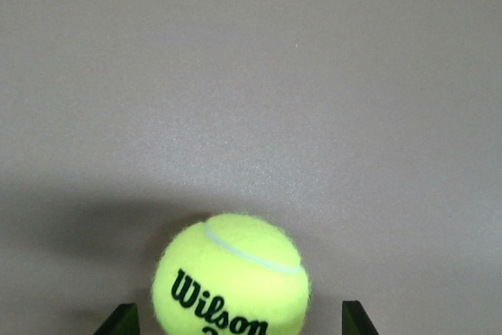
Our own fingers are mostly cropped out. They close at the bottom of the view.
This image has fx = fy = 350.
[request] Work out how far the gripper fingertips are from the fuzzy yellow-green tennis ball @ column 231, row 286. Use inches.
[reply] 1.8 inches.
